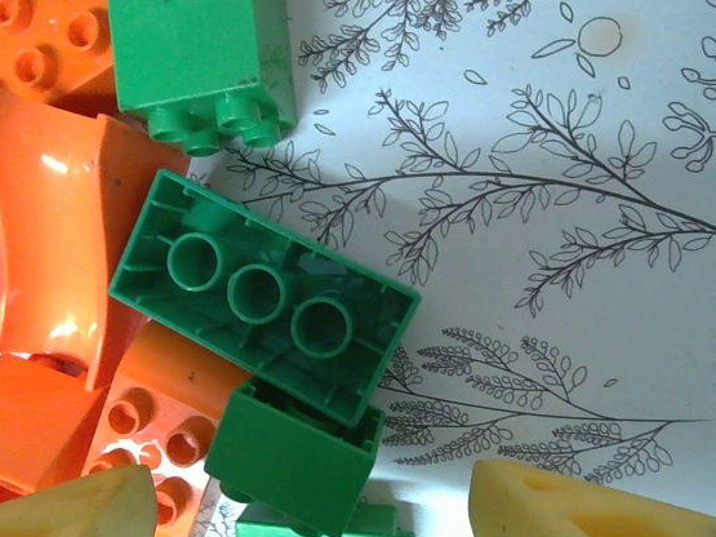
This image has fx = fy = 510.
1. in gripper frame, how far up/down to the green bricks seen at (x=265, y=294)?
2.1 centimetres up.
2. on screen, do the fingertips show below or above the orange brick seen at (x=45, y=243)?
Below.
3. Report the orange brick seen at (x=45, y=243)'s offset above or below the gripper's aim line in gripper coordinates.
3.3 centimetres up.
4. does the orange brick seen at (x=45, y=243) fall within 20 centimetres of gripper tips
Yes.
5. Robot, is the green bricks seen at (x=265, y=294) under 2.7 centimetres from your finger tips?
No.
